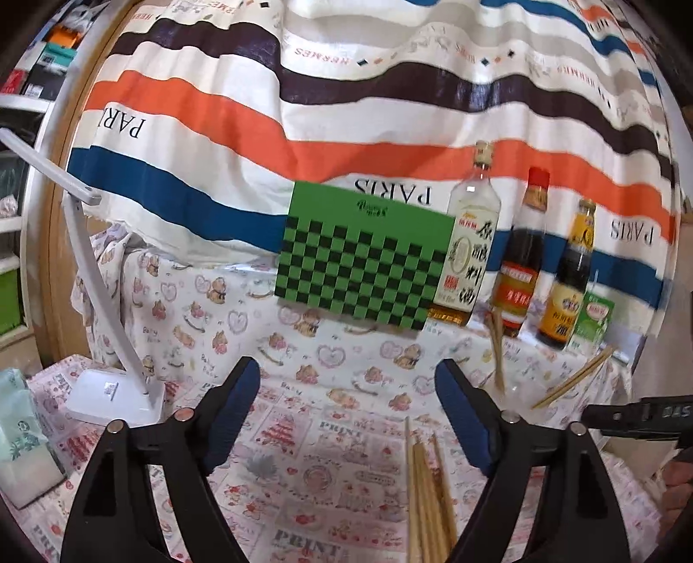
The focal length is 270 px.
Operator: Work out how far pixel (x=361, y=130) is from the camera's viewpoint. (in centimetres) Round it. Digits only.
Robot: 30
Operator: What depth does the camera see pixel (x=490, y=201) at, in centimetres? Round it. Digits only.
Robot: 29
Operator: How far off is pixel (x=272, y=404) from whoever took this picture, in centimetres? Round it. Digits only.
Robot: 31
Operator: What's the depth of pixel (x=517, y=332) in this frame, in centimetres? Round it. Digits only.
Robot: 33
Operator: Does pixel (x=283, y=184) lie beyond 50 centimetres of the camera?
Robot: No.
